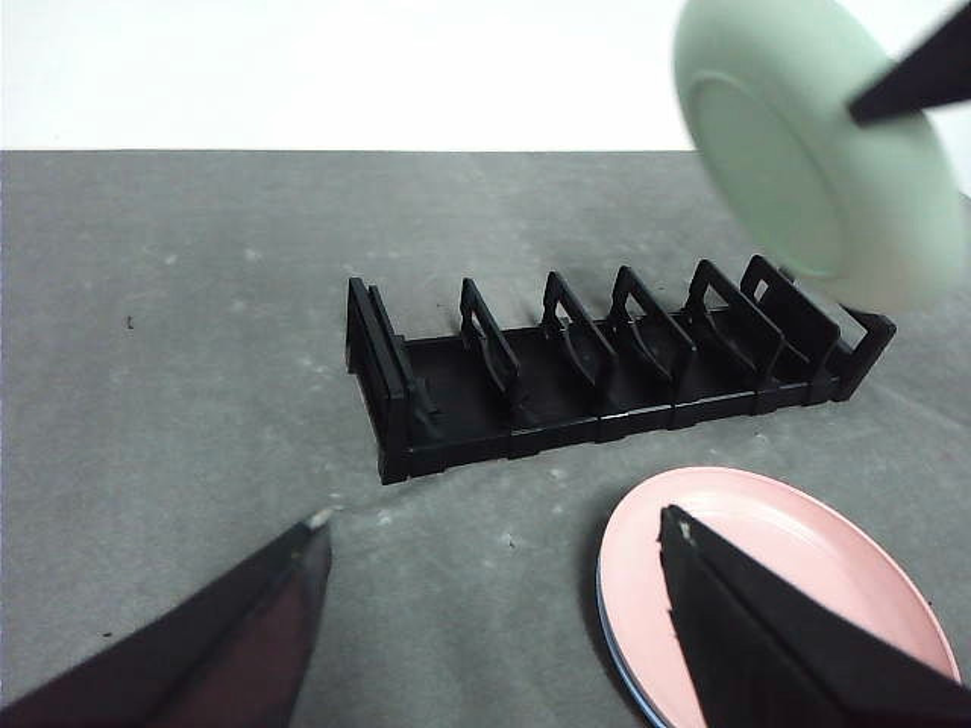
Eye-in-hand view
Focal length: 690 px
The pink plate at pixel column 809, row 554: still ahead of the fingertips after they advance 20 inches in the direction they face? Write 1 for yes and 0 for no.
0
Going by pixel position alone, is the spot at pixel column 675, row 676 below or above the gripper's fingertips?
In the picture, the spot at pixel column 675, row 676 is below the gripper's fingertips.
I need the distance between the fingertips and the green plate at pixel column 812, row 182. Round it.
approx 10 inches
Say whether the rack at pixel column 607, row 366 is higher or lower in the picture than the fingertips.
The rack at pixel column 607, row 366 is higher in the picture.
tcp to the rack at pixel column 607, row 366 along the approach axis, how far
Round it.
About 13 inches.
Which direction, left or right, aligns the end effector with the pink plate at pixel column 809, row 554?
Confirmed: right.
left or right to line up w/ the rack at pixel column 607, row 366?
The rack at pixel column 607, row 366? right.
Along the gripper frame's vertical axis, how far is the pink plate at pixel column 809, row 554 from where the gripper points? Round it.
Moving 8 inches down aligns it.
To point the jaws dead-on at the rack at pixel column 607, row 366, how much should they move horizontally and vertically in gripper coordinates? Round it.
It's 3 inches right and 4 inches down.
